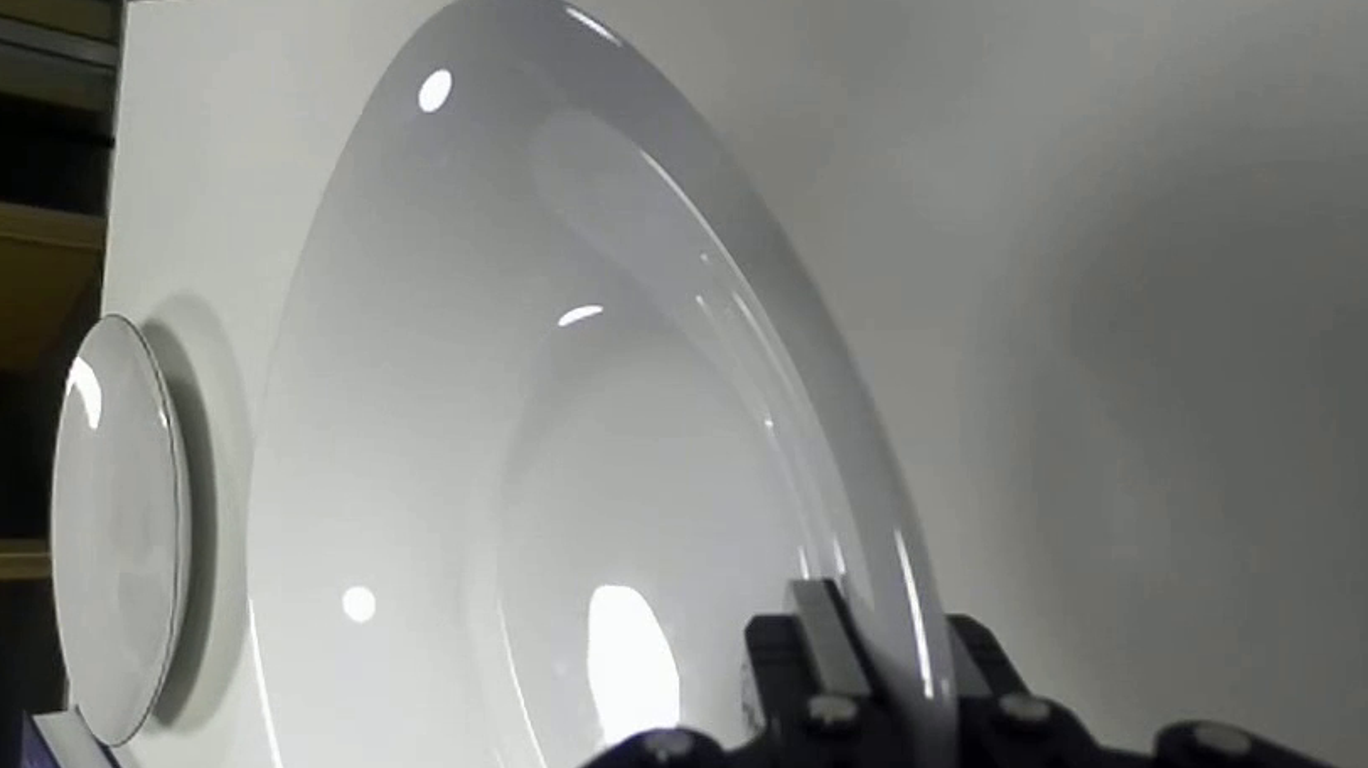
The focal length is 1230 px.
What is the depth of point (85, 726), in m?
0.758
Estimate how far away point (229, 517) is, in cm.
59.5
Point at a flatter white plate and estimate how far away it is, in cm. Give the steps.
Pixel: (115, 453)
Edges: (120, 317), (120, 741)
Apparent size = 741 - 317 = 424 px
True size: about 22.6 cm
Depth = focal length * true size / apparent size = 1230 * 22.6 / 424 = 65.6 cm
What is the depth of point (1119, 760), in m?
0.123
